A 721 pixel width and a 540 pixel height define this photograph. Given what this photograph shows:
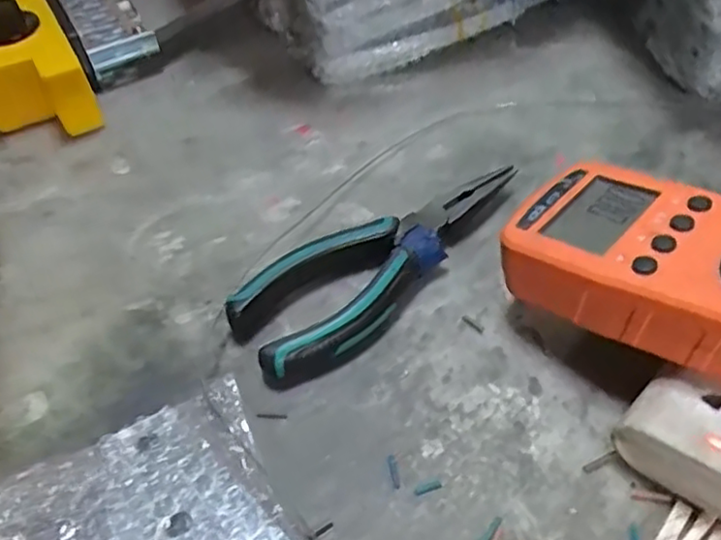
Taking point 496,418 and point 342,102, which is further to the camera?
point 342,102

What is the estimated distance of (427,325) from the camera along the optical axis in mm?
297

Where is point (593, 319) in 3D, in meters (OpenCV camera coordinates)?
(0.089, 0.019, 0.253)

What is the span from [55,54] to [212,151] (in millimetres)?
103

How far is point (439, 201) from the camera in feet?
1.080

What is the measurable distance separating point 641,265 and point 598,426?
0.222 feet

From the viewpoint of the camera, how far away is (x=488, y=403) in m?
0.270

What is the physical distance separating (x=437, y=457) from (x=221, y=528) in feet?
0.277

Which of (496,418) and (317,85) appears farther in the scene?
(317,85)

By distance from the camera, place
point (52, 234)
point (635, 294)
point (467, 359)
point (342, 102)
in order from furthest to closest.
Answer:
point (342, 102) > point (52, 234) > point (467, 359) > point (635, 294)

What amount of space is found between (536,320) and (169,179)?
0.212 metres

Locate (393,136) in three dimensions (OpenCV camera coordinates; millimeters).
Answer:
(19, -76, 380)

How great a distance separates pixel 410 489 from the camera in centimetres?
24.9

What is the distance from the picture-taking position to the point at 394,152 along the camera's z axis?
14.62 inches

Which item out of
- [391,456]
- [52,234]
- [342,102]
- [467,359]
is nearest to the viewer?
[391,456]

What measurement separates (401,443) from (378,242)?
0.098 meters

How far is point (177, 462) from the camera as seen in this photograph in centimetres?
24.2

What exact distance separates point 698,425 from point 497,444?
7.1 centimetres

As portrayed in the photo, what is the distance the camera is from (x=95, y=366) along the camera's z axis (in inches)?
11.55

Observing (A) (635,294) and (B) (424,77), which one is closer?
(A) (635,294)

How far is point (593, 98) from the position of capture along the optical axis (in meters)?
0.399

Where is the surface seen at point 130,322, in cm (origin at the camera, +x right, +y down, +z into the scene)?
(-10.6, 2.4, 30.8)

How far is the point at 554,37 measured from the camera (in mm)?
457
